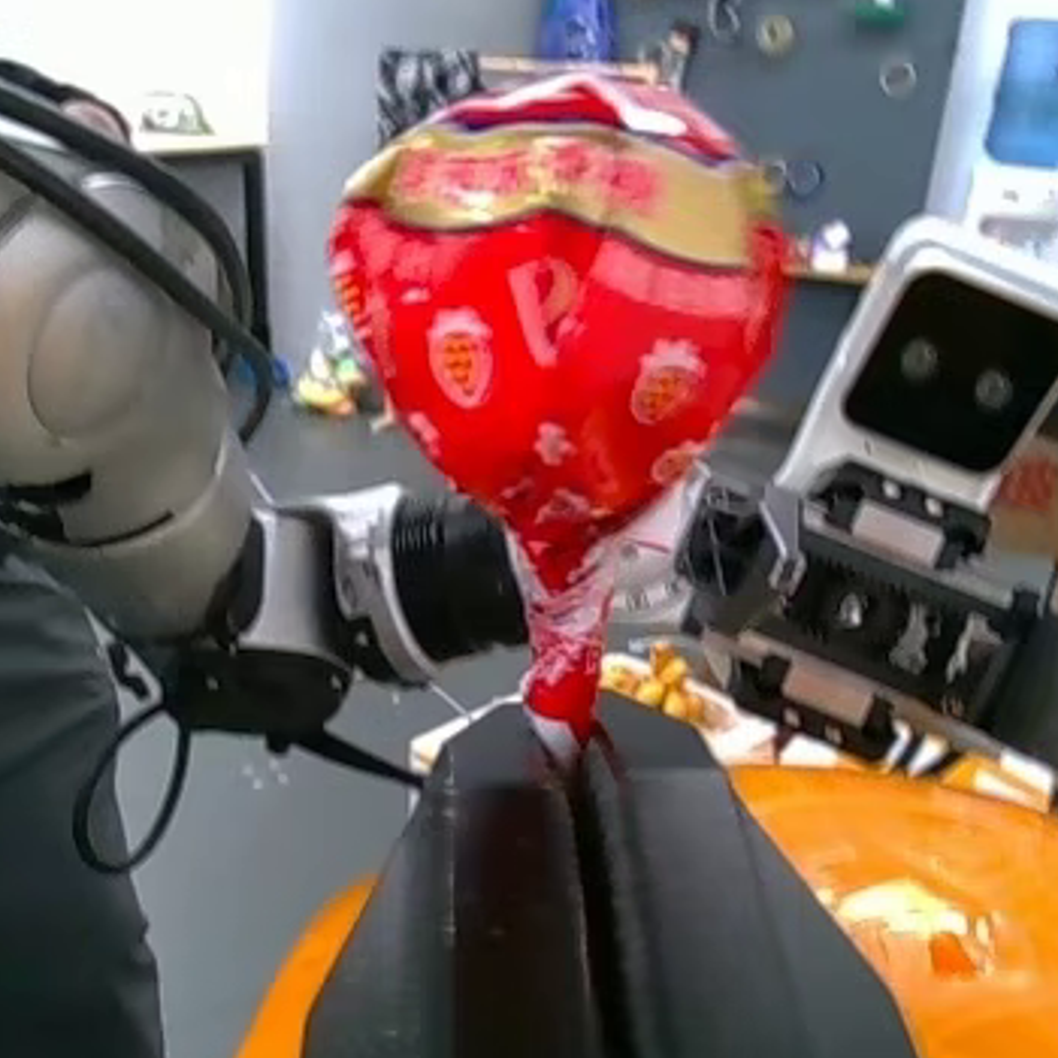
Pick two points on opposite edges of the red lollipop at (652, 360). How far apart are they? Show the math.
True size: about 2.6 cm
Edge pixels: (435, 461), (780, 301)
Size in the image = sqrt((780 - 435)^2 + (461 - 301)^2) = 380 px
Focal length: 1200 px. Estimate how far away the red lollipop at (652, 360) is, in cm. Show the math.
Depth = focal length * true size / size in the image = 1200 * 2.6 / 380 = 8.2 cm
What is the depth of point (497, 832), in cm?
7.5
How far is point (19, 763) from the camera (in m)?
0.745
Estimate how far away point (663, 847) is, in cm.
7.4
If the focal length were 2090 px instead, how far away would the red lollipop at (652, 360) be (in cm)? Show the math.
Depth = focal length * true size / size in the image = 2090 * 2.6 / 380 = 14.3 cm
